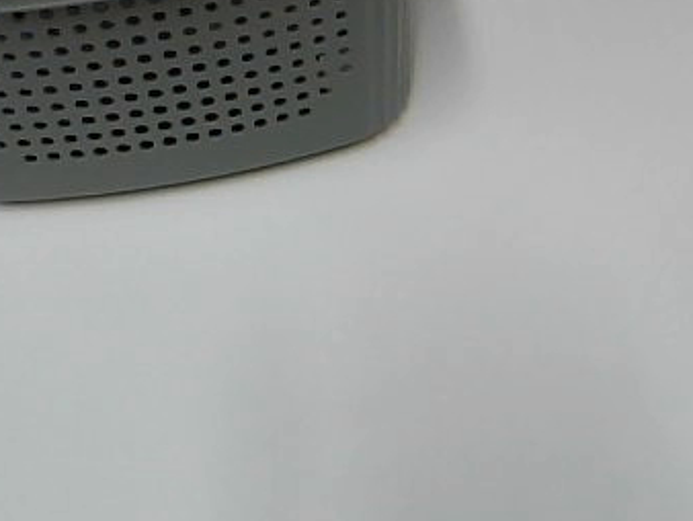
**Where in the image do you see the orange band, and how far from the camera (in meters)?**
I can't tell, because I don't see any orange band.

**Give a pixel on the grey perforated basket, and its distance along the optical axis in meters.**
(171, 72), 0.413 metres

